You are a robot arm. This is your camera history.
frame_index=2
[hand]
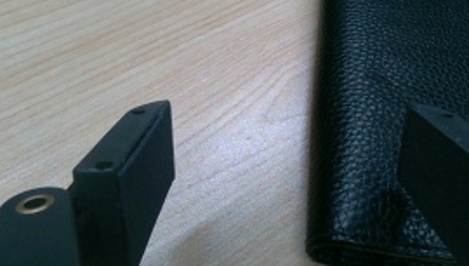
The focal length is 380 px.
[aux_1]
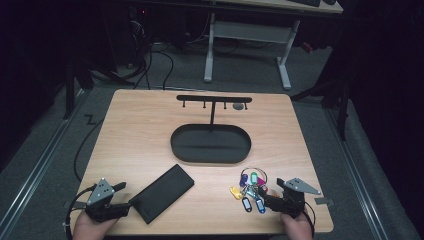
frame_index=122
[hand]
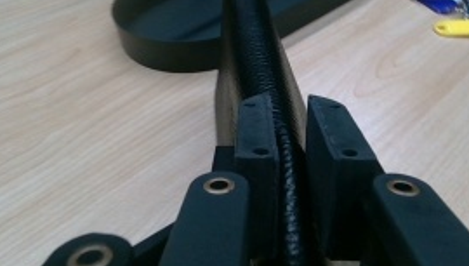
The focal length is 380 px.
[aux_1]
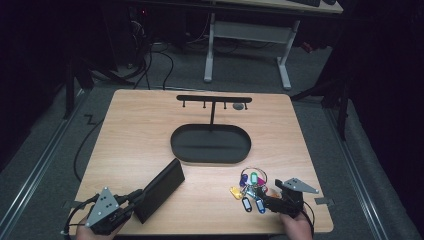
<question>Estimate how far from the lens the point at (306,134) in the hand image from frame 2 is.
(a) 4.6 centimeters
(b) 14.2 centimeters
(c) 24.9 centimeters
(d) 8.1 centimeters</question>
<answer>(b)</answer>
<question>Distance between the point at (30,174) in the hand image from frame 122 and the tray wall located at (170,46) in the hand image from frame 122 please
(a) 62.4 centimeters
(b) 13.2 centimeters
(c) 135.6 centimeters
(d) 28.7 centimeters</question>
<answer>(b)</answer>
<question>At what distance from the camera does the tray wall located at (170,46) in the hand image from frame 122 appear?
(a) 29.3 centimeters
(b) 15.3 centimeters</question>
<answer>(a)</answer>
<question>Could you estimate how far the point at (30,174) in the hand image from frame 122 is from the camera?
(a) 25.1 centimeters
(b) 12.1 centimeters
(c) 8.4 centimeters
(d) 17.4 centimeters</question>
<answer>(a)</answer>
